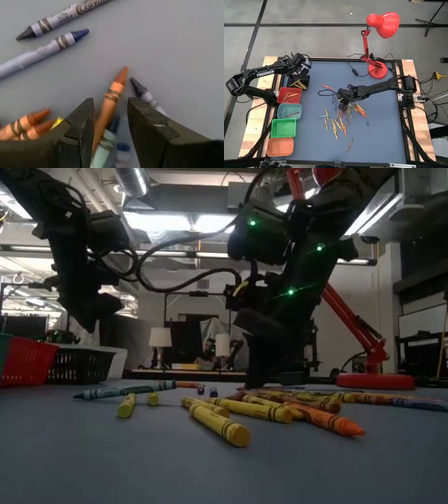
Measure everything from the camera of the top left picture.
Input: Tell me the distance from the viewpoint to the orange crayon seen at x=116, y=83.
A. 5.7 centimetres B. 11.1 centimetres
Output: B.
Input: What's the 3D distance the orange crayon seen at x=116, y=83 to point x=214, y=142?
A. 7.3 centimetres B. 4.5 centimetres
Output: A.
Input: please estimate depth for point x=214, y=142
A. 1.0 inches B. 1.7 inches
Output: B.
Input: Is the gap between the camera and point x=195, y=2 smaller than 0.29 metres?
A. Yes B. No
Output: A.
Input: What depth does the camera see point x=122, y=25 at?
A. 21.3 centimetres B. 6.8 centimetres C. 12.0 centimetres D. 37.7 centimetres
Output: C.
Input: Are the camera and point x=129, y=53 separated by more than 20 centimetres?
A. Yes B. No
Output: B.
